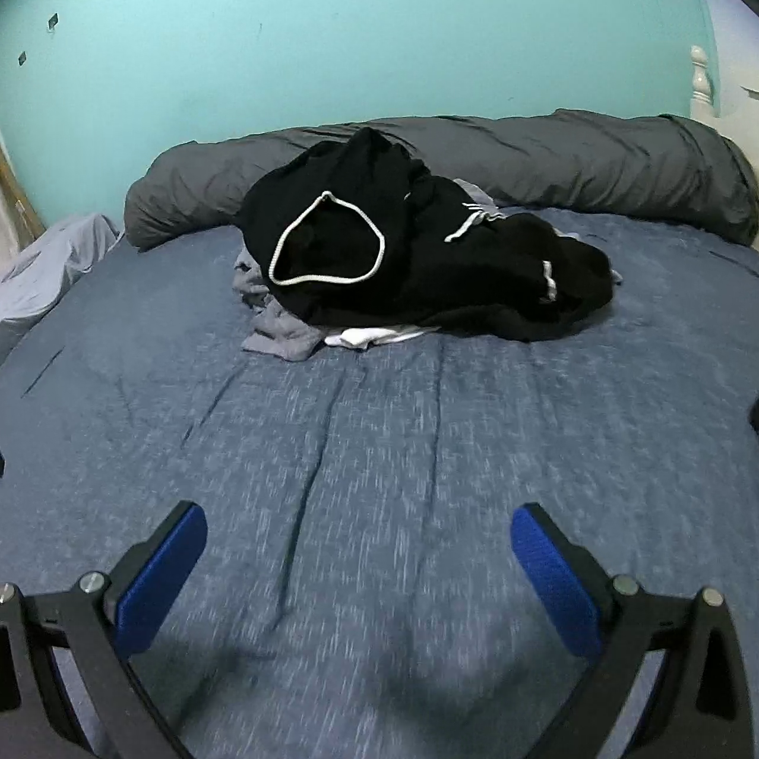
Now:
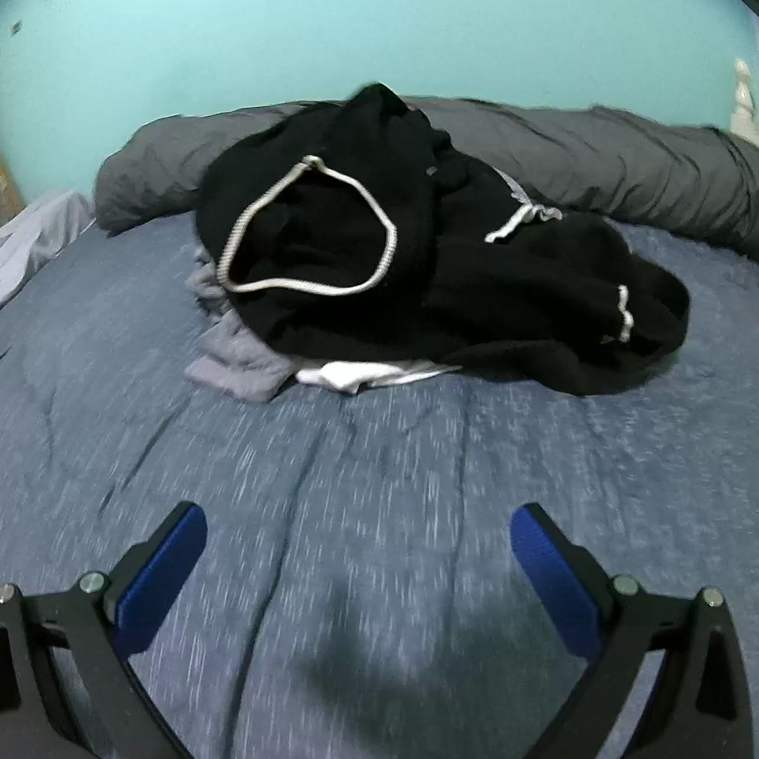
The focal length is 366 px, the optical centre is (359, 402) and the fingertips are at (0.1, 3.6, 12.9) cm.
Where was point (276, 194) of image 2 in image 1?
[303, 218]
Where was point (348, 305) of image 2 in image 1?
[356, 290]
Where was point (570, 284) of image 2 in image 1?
[508, 263]
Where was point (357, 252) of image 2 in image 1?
[359, 254]
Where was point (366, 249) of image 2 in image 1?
[365, 252]
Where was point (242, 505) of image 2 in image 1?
[294, 420]
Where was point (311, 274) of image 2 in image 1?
[330, 271]
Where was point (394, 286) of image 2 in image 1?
[385, 275]
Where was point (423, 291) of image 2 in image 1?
[404, 278]
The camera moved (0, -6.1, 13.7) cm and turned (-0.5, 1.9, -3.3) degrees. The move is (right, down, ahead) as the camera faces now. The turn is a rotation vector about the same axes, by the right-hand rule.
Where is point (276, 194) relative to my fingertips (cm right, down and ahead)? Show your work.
Same point in image 1: (303, 218)
Lens distortion: too large to triangulate
Depth ≈ 25.7 cm
Right of the camera ≈ -6.7 cm
Down from the camera ≈ -16.9 cm
Offset = (right, down, depth) - fingertips = (-6.7, -16.9, 25.7) - (0.1, 3.6, 12.9) = (-6.8, -20.5, 12.8) cm
If I closed now, would that point be between the fingertips? no
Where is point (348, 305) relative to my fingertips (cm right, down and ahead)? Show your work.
Same point in image 1: (356, 290)
Lens distortion: too large to triangulate
Depth ≈ 27.0 cm
Right of the camera = (x - centre x) · depth / focal length = (348 - 359) · 27.0 / 366 = -0.8 cm
Down from the camera = (y - centre y) · depth / focal length = (305 - 402) · 27.0 / 366 = -7.2 cm
Offset = (right, down, depth) - fingertips = (-0.8, -7.2, 27.0) - (0.1, 3.6, 12.9) = (-0.9, -10.8, 14.1) cm
If I closed now, would that point be between the fingertips? no
